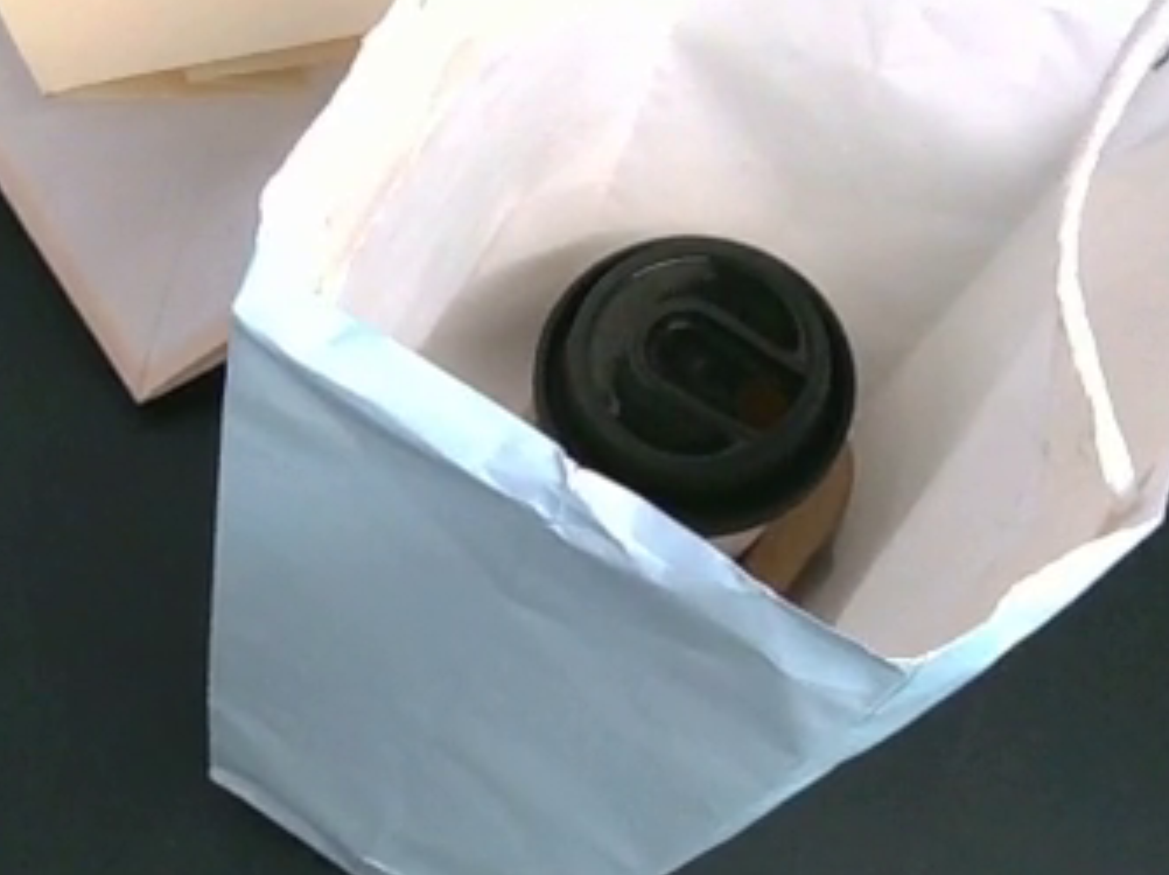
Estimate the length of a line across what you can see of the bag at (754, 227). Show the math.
Physical span ≈ 14.6 cm
Edges: (400, 2), (1167, 491)
Apparent span = √((1167 − 400)² + (491 − 2)²) = 910 px
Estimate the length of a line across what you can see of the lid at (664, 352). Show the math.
Physical span ≈ 8.6 cm
Edges: (567, 295), (835, 453)
Apparent span = √((835 − 567)² + (453 − 295)²) = 311 px
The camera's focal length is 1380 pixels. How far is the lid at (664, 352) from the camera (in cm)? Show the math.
Distance = focal length × physical span / apparent span = 1380 × 8.6 / 311 = 38.2 cm
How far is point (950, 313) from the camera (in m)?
0.396
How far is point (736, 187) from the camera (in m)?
0.402
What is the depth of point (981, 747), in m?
0.489
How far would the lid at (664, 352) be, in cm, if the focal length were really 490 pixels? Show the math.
Distance = focal length × physical span / apparent span = 490 × 8.6 / 311 = 13.5 cm
